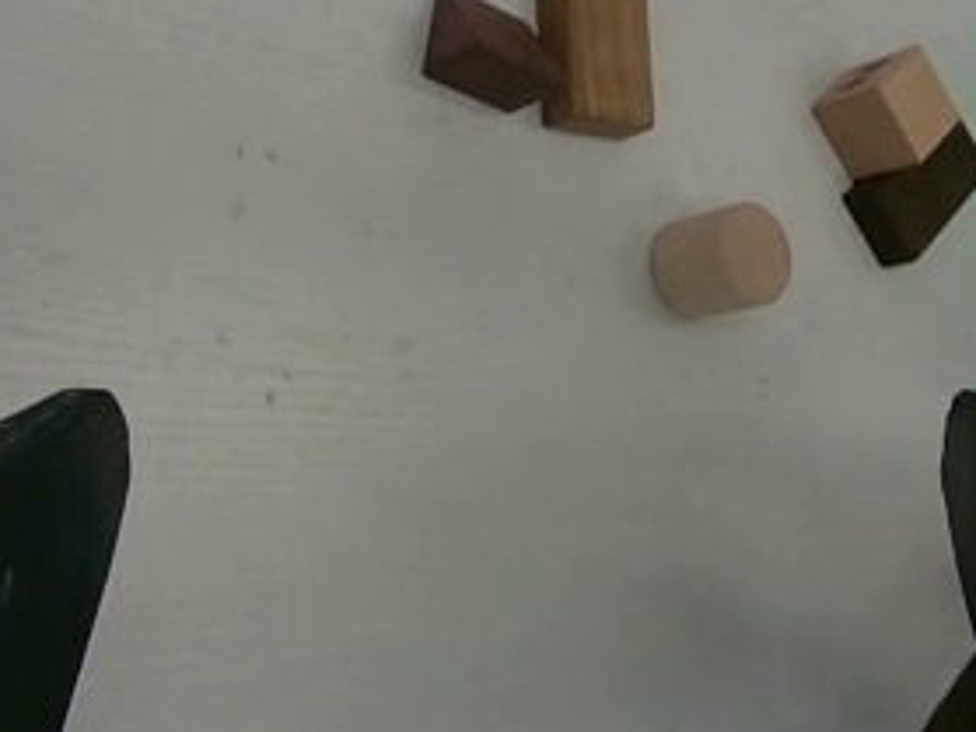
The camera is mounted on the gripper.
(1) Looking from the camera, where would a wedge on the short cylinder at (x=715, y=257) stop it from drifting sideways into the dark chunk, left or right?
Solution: right
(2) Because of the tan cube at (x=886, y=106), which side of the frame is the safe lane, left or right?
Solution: left
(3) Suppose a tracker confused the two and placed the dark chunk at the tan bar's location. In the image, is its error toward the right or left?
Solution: left
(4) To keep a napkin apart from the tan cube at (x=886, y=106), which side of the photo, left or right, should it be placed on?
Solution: left
